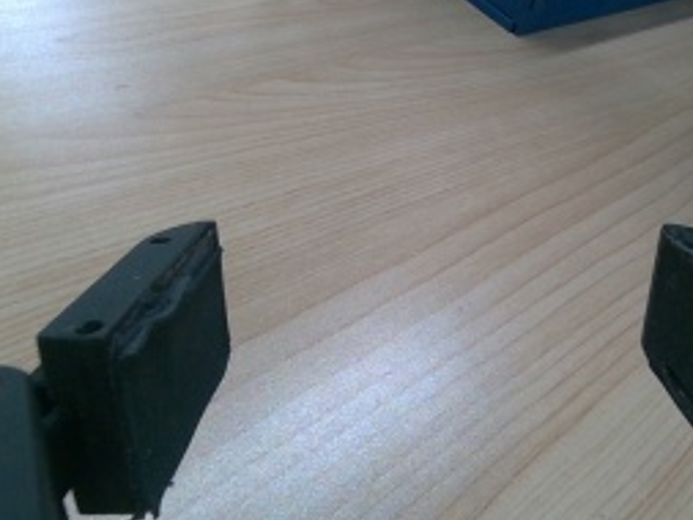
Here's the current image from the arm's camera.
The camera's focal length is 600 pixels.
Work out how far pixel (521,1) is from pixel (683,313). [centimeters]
Approximately 26.2 centimeters

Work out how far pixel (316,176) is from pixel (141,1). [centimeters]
Approximately 13.1 centimeters

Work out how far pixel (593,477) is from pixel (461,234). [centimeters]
Approximately 9.2 centimeters

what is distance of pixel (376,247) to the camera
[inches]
Approximately 7.9 inches

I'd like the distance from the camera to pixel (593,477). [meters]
Approximately 0.157 meters

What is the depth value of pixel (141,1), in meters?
Approximately 0.276 meters

